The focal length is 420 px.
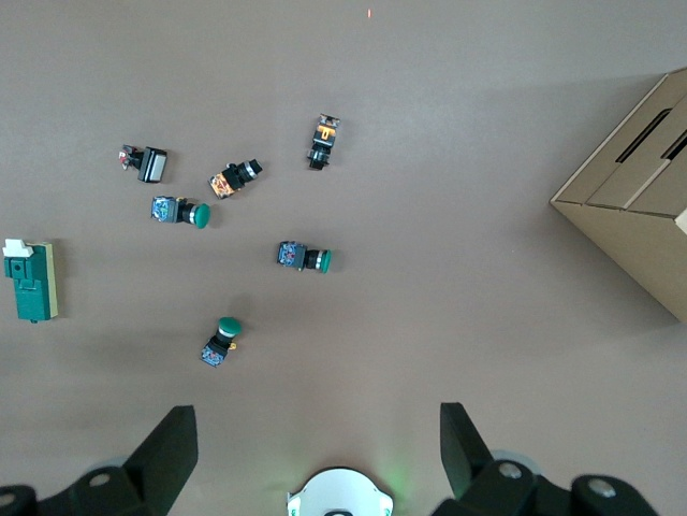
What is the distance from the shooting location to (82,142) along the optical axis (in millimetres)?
620

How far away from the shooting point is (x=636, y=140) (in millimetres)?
545

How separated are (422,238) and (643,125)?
0.332 meters

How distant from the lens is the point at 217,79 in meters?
0.602

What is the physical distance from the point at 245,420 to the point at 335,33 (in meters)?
0.634

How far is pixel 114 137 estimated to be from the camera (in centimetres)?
61.8

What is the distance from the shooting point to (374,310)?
0.674m

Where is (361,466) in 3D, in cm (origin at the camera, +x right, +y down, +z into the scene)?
(2.7, 36.6, 73.3)

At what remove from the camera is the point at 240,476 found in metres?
0.738

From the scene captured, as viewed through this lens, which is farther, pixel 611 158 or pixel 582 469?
pixel 582 469

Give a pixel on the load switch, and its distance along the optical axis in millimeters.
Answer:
(31, 282), 622 millimeters

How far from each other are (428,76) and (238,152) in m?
0.301

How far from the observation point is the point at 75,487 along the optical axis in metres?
0.102

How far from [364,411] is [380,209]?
34.5 cm

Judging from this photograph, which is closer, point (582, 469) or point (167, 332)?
point (167, 332)

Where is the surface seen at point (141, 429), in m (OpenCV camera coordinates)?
(-0.358, 0.296, 0.719)

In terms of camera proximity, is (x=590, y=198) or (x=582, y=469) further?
(x=582, y=469)

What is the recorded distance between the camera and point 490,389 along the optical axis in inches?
27.67
